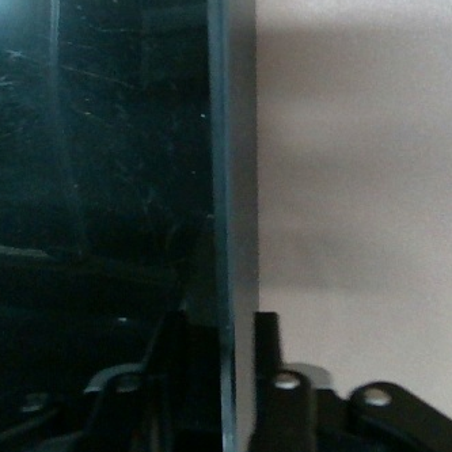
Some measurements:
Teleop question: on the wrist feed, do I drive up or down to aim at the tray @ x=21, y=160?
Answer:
up
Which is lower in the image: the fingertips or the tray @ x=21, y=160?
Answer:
the fingertips
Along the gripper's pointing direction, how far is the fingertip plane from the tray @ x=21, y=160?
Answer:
0.076 metres
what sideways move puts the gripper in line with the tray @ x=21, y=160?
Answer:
0.092 metres left
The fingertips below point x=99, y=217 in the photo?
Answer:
yes
